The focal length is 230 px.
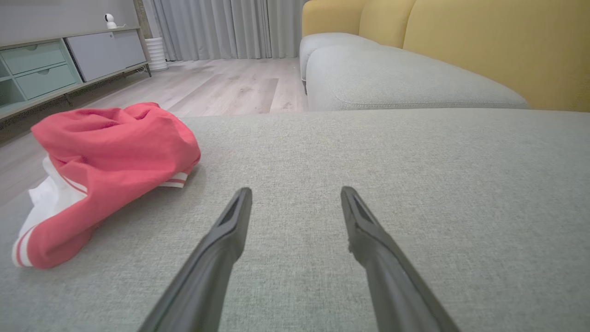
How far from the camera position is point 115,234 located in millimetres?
182

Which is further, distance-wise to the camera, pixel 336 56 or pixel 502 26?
pixel 336 56

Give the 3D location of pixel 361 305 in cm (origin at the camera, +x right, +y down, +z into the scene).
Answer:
(4.0, 7.8, 13.5)

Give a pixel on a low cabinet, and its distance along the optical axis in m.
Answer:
(56,69), 1.439 m

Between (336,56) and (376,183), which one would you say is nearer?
(376,183)

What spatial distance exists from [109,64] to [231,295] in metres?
2.59

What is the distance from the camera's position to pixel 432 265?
15.1 cm

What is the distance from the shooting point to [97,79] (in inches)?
69.57

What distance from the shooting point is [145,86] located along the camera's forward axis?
211.8 centimetres

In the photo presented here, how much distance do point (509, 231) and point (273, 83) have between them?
2.16 meters

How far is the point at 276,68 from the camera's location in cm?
268.3

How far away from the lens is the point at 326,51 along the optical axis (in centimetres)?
119.0

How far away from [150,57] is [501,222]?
334.9cm

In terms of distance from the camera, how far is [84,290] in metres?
0.15

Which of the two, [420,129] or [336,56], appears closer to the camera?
[420,129]

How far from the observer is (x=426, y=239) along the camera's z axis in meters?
0.17

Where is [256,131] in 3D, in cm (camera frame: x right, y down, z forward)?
(-5.7, -6.7, 33.2)

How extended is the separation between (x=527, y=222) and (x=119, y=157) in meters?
0.33
